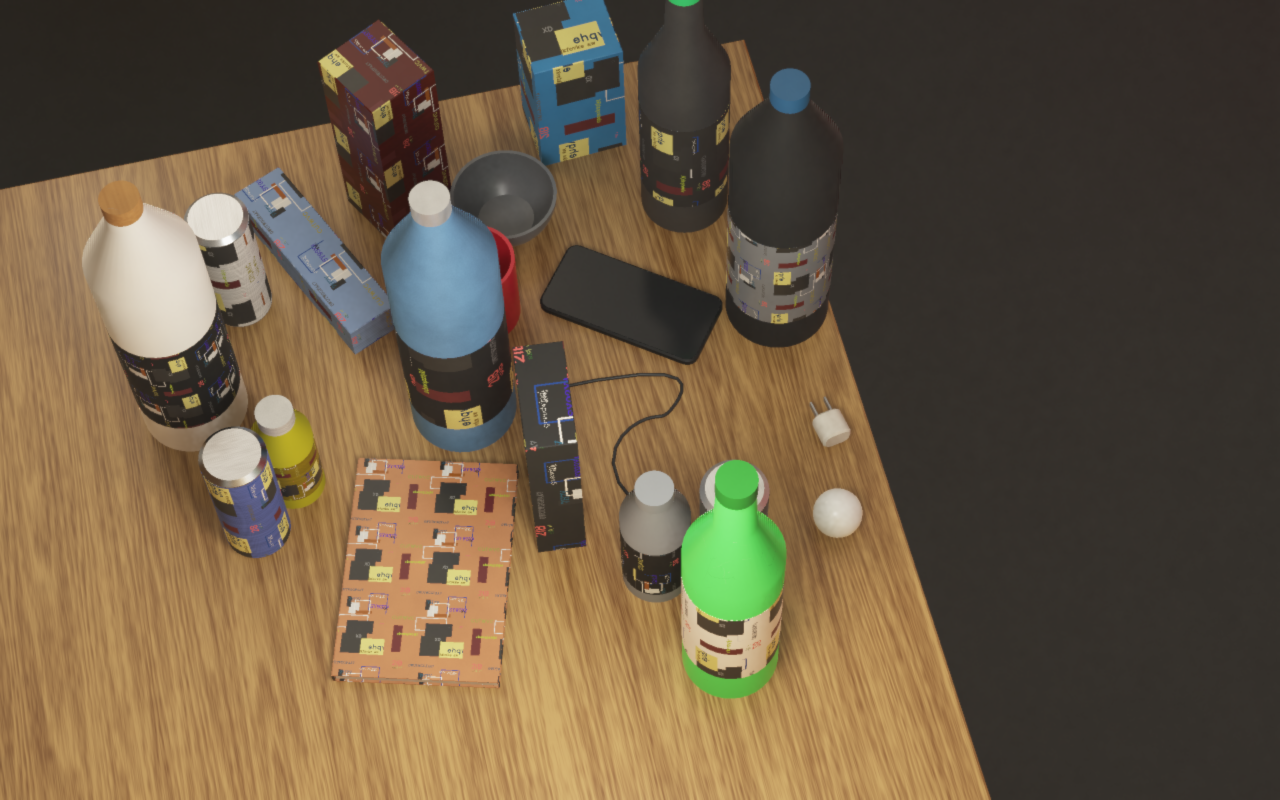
lens-to-box near (550, 445) distance (m)	1.78
the point at (1094, 523) camera range (m)	2.92
the can near (245, 491) observed depth (m)	1.83
the phone near (631, 304) distance to camera (m)	2.04
the point at (436, 517) z distance from camera (m)	1.94
camera range to the point at (499, 582) (m)	1.91
distance from camera to the point at (537, 376) (m)	1.81
